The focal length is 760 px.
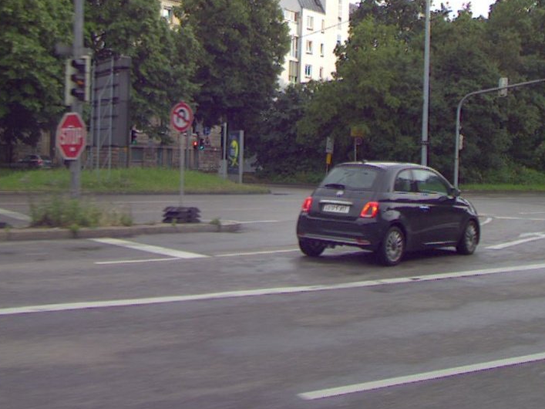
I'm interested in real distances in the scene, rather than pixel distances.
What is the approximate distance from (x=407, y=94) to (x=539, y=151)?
13394mm

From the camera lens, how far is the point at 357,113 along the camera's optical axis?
169 feet

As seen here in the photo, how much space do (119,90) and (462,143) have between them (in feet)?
87.3

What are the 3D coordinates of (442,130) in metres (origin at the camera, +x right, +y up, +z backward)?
(10.31, 4.38, -47.53)

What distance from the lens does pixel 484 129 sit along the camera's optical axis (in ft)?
168

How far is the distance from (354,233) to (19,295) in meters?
5.02

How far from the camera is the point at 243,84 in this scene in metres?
54.4

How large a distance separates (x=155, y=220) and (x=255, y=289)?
23.8 ft

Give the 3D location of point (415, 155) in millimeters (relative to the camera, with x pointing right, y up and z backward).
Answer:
(8814, 2979, -48247)

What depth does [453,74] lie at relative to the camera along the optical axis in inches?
1970

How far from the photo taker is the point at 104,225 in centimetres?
1418

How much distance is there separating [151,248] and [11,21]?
26253mm

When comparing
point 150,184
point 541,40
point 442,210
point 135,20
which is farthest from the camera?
point 541,40

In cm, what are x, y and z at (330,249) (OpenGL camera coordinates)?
(88, -66, -1196)

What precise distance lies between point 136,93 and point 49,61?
20.3ft

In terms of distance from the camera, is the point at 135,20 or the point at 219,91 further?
the point at 219,91

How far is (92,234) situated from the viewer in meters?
12.8

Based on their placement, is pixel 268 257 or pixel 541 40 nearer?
pixel 268 257

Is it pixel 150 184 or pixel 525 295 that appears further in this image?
pixel 150 184

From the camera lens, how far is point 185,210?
1638cm

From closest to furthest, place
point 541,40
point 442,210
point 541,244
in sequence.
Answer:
point 442,210
point 541,244
point 541,40

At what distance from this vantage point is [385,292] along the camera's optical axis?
8352 millimetres

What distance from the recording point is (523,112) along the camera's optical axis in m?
55.4
